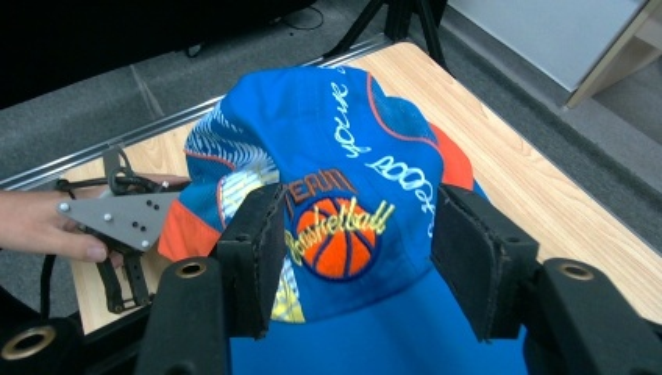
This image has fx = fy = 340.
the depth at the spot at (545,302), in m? 0.062 metres
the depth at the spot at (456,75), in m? 1.489 metres
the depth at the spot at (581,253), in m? 0.398 metres
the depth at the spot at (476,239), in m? 0.078 metres
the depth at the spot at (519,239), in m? 0.070 metres
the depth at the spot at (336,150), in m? 0.154 metres
